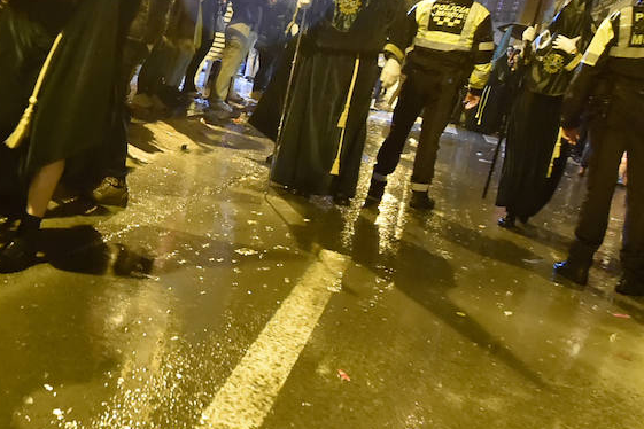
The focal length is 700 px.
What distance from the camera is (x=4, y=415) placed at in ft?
6.79

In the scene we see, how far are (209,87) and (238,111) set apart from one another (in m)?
0.60

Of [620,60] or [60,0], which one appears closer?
[60,0]

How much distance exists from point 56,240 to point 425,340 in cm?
190

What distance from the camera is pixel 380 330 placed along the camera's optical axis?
3.47 m

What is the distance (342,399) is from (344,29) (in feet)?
12.6

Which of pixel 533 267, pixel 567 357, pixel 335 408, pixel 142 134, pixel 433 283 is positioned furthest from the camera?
pixel 142 134

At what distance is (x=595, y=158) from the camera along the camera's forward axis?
17.4 ft

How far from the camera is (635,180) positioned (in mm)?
5228

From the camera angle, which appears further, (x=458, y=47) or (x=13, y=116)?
(x=458, y=47)

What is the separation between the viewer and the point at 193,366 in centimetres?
267

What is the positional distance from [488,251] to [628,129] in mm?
1413

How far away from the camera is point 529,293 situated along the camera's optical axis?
4851mm

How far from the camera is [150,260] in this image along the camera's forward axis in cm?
364

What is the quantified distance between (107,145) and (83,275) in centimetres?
73

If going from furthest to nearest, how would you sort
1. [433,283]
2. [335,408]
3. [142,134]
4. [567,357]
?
1. [142,134]
2. [433,283]
3. [567,357]
4. [335,408]

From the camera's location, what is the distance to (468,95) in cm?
803

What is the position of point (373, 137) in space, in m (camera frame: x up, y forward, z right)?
(1.32, 11.56, 0.82)

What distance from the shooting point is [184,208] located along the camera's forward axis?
4.77 m

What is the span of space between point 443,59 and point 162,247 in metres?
3.47

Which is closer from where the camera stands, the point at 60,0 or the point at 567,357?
the point at 60,0

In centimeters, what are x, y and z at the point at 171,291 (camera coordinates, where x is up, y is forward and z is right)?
(-36, 330, -72)

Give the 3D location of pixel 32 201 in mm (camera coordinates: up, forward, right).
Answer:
(68, 3168, -1350)
